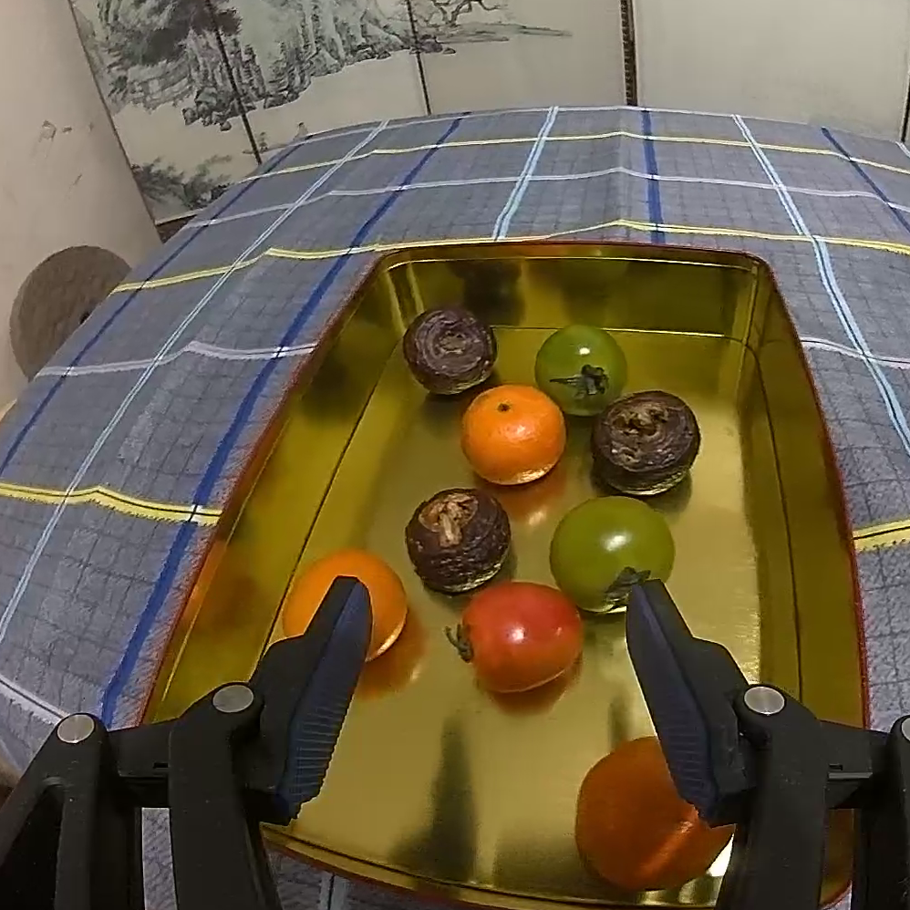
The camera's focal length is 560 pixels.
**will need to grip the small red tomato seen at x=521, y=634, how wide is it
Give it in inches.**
1.3 inches

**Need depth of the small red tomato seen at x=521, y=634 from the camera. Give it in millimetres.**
143 millimetres

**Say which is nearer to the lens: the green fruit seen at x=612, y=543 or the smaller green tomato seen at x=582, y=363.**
The green fruit

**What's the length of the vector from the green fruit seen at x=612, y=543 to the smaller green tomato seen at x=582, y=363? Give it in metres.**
0.079 metres

